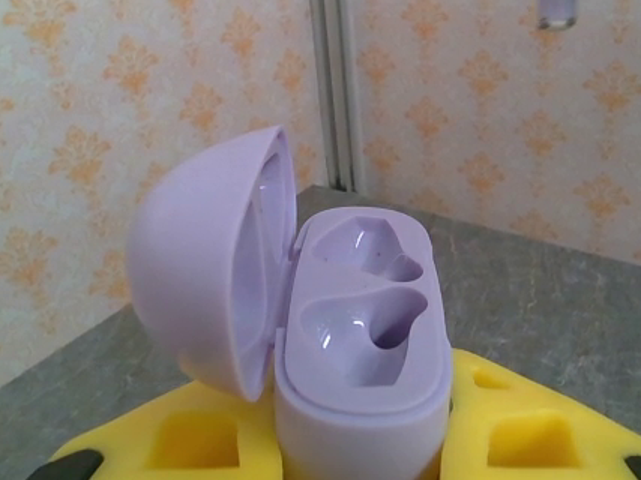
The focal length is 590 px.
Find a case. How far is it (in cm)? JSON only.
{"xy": [335, 299], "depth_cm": 7.4}
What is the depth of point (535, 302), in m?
0.54
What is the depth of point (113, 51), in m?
0.52
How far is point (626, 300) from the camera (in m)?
0.53
